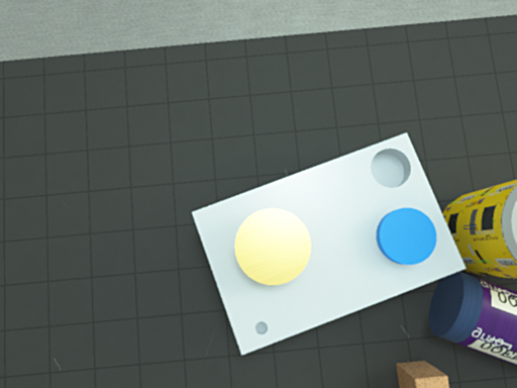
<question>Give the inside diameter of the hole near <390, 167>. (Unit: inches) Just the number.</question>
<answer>1.2</answer>
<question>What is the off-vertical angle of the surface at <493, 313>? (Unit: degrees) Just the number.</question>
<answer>83</answer>
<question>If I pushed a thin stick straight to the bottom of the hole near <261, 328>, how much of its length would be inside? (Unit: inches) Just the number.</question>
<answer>0.3</answer>
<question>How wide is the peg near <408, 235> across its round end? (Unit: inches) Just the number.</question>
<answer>1.6</answer>
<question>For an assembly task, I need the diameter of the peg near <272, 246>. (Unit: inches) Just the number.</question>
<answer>2.1</answer>
